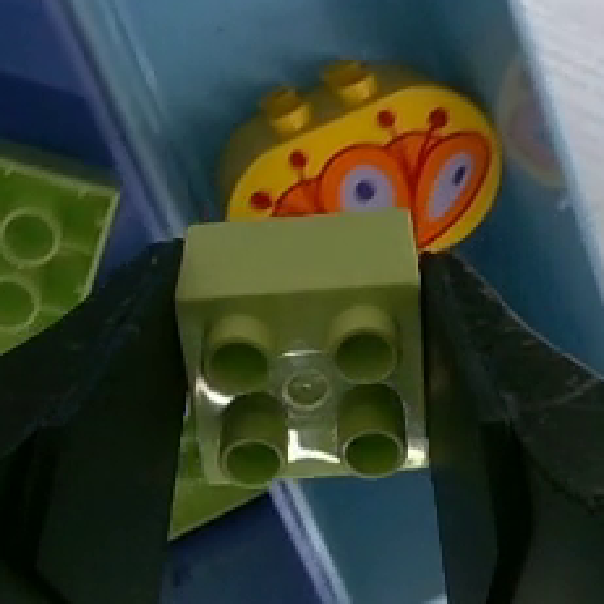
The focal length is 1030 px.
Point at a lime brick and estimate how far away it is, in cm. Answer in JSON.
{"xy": [304, 349], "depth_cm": 13.2}
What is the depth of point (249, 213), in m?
0.220
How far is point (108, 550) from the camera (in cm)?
9.4
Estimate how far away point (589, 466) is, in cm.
7.0
